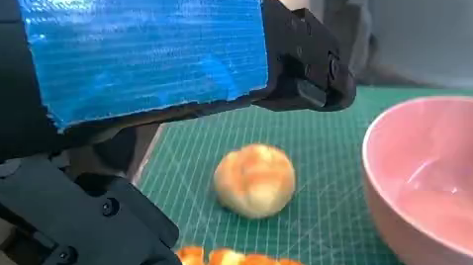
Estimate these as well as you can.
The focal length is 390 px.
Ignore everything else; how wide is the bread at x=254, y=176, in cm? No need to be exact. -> 8 centimetres
